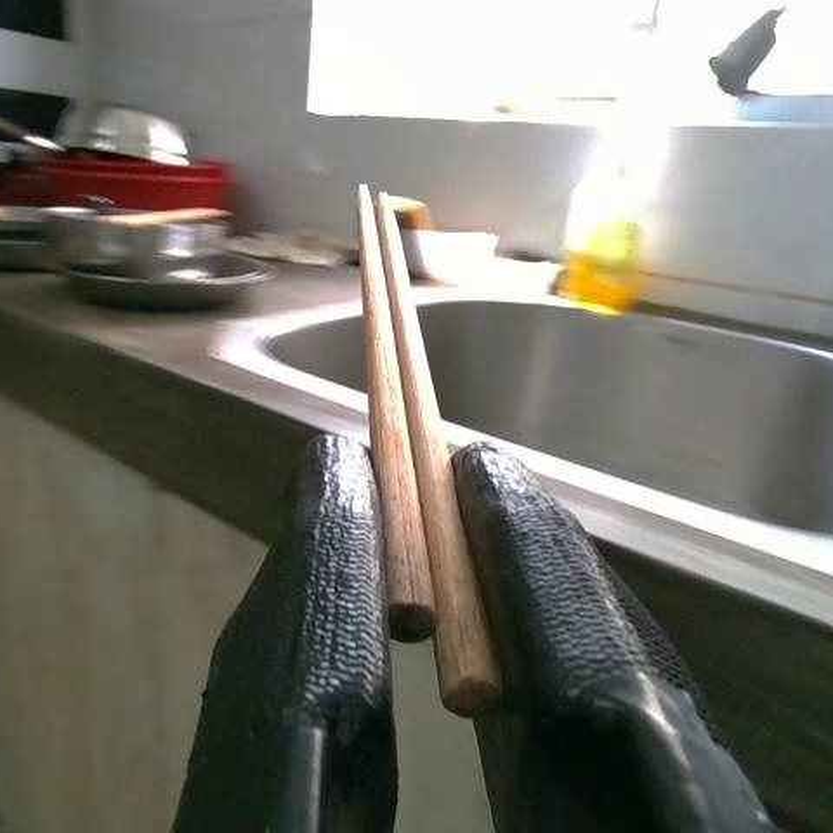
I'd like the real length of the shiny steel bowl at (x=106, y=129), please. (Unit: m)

0.166m.

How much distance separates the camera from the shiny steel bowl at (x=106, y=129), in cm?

93.7cm.

